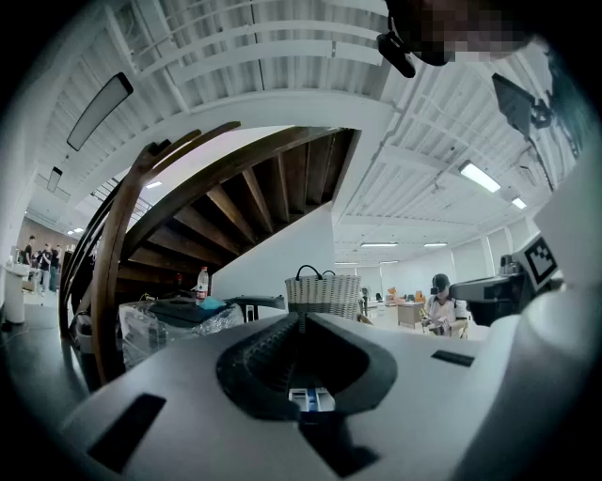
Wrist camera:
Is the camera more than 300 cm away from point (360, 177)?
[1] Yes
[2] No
[2]
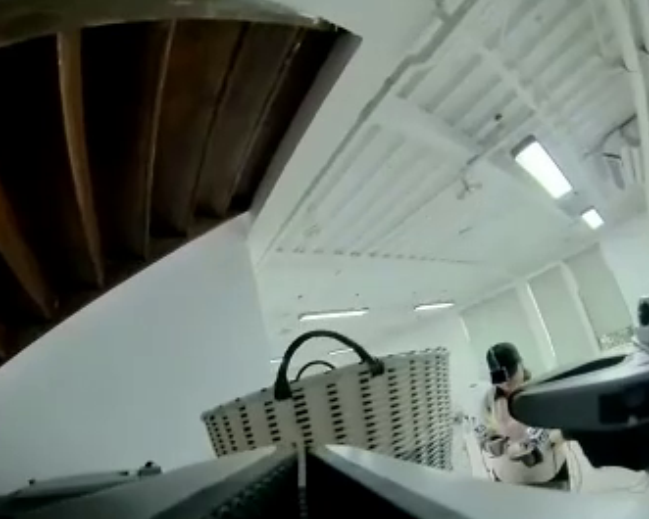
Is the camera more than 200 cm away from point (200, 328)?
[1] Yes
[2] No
[2]
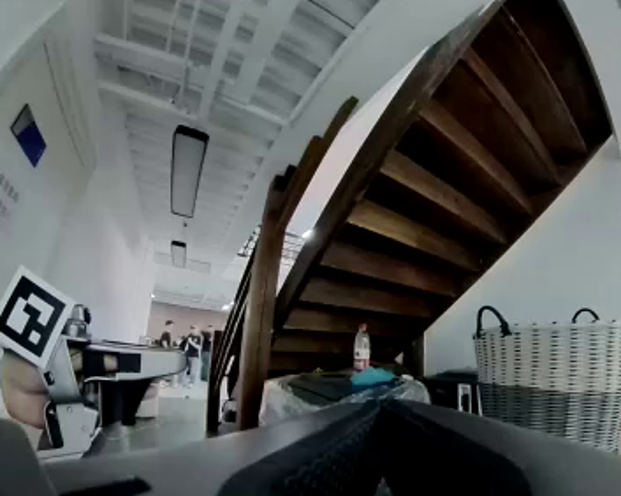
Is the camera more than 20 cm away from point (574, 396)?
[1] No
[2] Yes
[2]
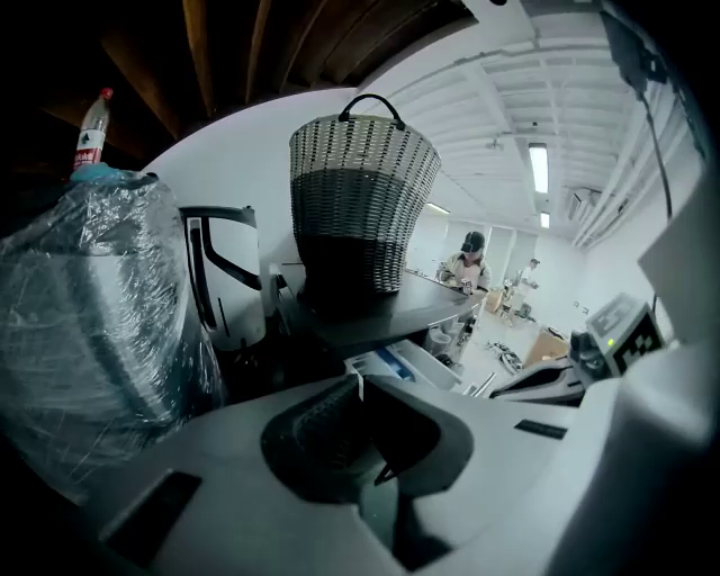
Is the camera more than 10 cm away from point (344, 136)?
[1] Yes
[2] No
[1]
